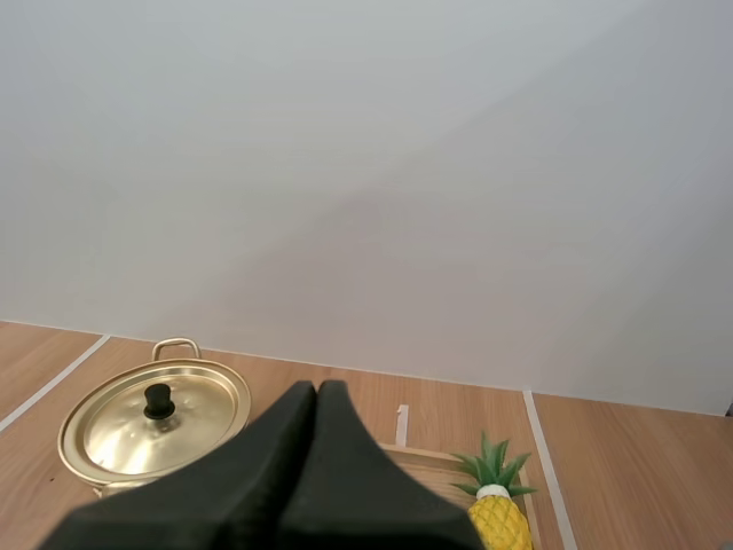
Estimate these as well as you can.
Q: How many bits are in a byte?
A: Eight bits
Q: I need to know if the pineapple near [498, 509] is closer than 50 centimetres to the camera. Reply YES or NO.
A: YES
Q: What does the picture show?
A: A gold-colored lidded pot and a toy-like pineapple in a wooden tray sit on a wood-grain surface, with a dark gripper in front.
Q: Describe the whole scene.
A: A wood-grain surface marked with pale strips stretches in front of a plain light wall. On the left is a gold-colored pot with a black-knobbed lid, and on the right a yellow pineapple with green leaves rests in a wooden tray. A dark gripper covers the bottom center of the view.
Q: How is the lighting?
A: The lighting is soft and fairly even, with faint shadows on the pale wall.
